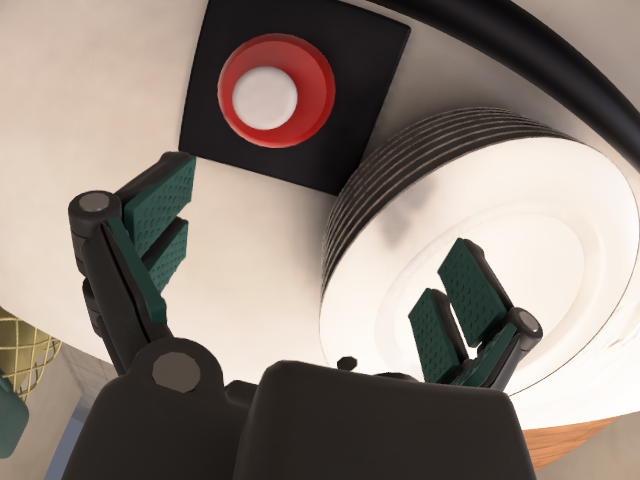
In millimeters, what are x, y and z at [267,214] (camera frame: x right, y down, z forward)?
(-44, -21, 264)

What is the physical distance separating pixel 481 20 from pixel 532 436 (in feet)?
4.14

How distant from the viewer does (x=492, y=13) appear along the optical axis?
10.4 cm

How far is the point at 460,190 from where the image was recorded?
14.7cm

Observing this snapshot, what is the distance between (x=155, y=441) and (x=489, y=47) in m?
0.18

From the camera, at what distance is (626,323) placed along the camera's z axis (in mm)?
344

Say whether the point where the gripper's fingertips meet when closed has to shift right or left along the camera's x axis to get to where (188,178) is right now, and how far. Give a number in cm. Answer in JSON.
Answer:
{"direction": "left", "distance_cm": 4.9}

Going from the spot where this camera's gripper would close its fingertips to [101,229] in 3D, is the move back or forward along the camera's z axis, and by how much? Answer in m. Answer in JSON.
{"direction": "back", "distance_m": 0.069}

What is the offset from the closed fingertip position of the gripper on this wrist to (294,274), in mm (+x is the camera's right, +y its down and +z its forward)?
(-22, 29, 161)

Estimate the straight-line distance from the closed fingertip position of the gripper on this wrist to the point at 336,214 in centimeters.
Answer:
9.7

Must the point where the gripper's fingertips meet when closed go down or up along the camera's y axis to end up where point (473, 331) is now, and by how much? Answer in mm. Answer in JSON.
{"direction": "down", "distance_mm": 30}

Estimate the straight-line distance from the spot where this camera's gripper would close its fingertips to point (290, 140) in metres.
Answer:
0.08

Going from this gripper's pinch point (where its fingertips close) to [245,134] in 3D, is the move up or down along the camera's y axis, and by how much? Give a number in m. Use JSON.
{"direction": "up", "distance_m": 0.066}

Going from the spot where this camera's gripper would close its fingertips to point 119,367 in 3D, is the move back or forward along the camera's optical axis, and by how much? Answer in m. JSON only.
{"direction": "back", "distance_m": 0.062}

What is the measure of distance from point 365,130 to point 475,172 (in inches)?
3.84

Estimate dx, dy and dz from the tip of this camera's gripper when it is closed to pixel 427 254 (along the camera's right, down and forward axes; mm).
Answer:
(63, 5, 39)

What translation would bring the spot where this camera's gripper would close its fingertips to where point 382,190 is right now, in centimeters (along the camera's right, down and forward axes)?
(3.6, -3.0, 3.5)

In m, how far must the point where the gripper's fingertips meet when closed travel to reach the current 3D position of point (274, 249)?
0.15

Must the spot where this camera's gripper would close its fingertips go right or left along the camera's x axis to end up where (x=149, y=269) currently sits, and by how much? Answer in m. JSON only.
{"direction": "left", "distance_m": 0.058}

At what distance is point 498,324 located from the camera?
0.319 ft
